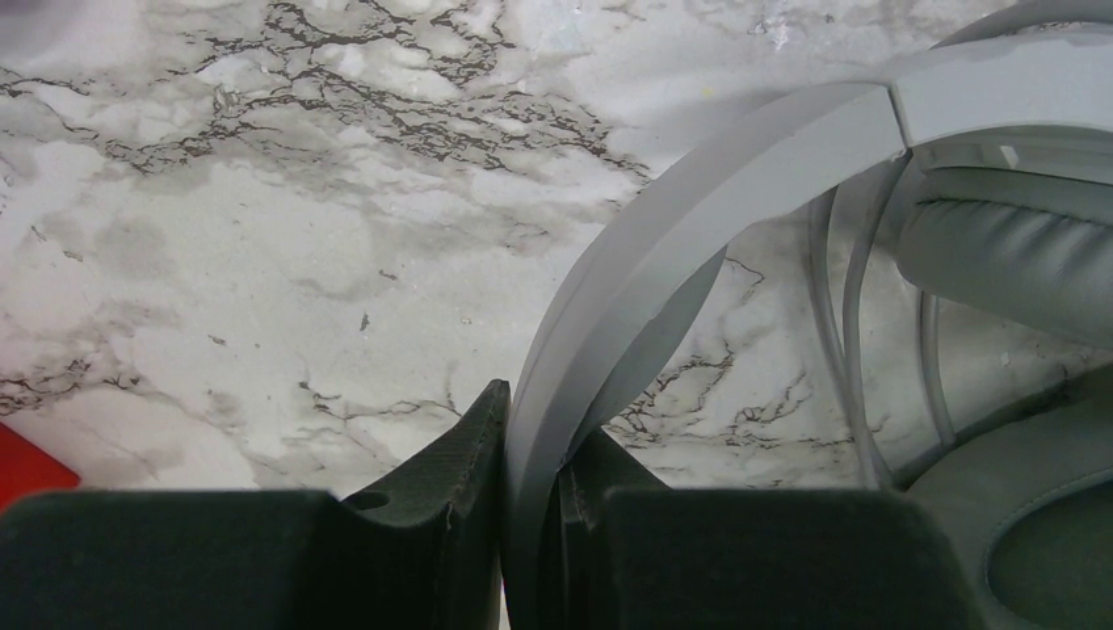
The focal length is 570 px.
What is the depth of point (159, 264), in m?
0.189
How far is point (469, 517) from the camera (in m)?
0.074
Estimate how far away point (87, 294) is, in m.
0.196
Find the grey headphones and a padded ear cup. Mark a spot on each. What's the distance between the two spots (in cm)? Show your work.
Grey headphones: pixel (983, 117), depth ≈ 7.5 cm
Padded ear cup: pixel (1007, 232), depth ≈ 9.7 cm
Offset in the image plane ≈ 2.4 cm
Depth offset = 9.7 - 7.5 = 2.2 cm
Total distance = √(offset in the image plane² + depth offset²) = √(2.4² + 2.2²) = 3.3 cm
